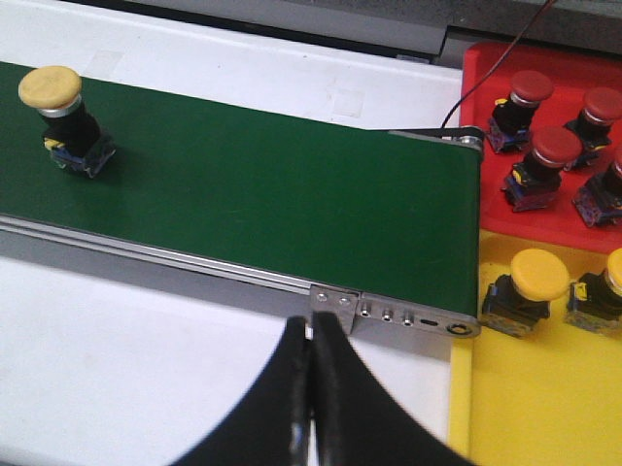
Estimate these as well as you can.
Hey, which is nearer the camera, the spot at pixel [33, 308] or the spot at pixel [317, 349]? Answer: The spot at pixel [317, 349]
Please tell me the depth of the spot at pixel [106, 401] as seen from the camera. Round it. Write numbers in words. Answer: Thirty-four centimetres
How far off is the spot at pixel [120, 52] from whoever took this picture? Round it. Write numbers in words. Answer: Fifty-six centimetres
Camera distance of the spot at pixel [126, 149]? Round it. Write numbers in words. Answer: Thirty-eight centimetres
